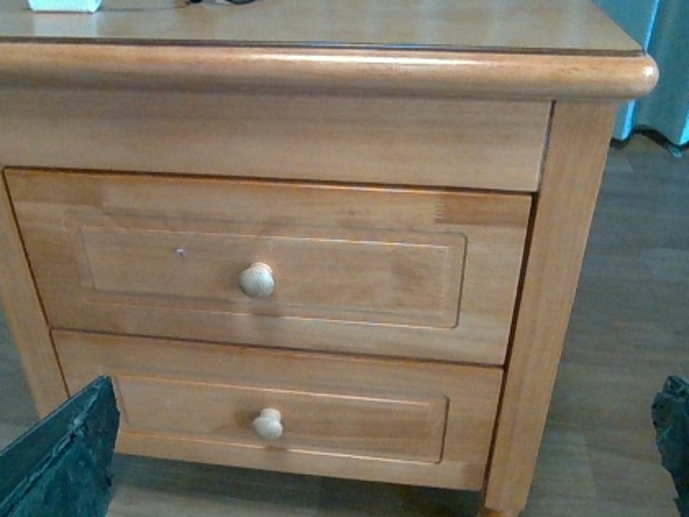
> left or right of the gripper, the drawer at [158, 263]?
Left
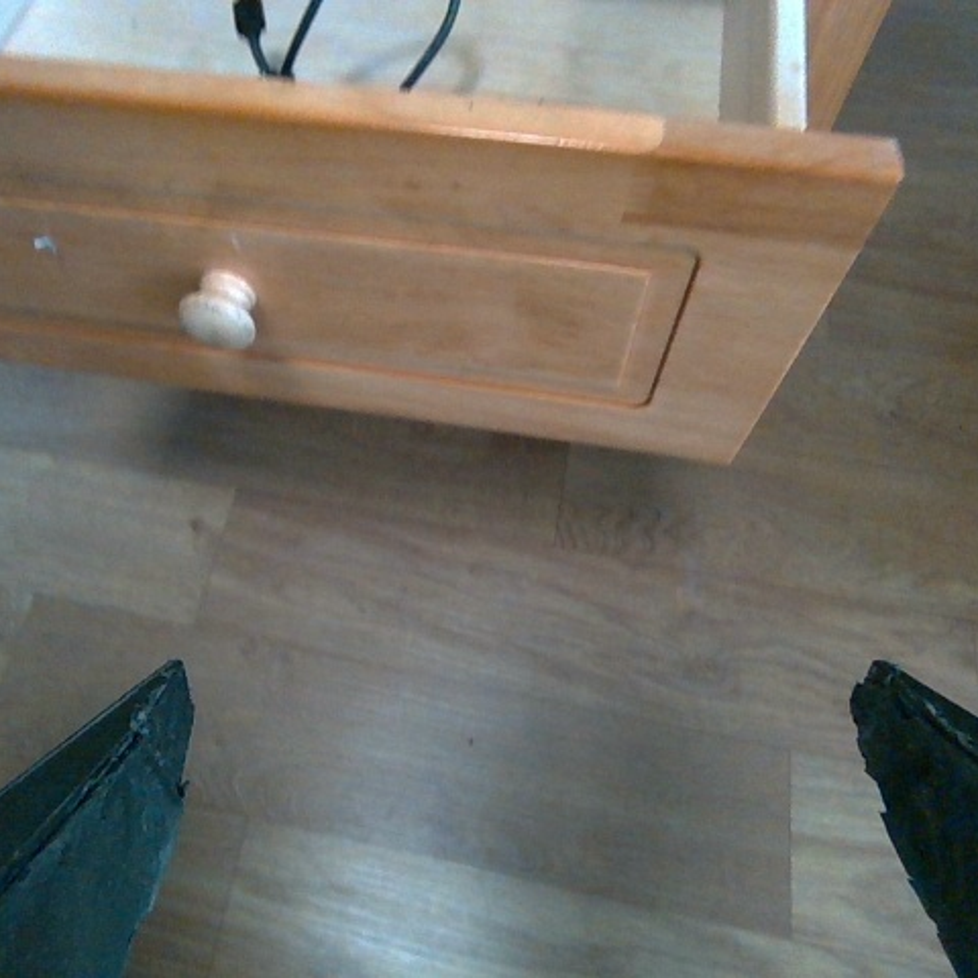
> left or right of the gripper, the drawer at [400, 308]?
Left
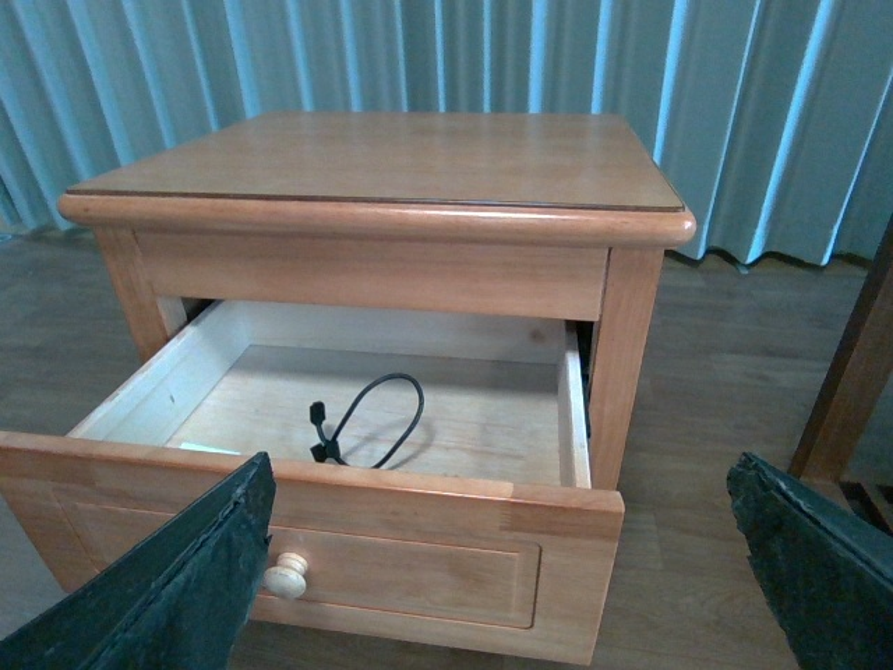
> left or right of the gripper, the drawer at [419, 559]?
Left
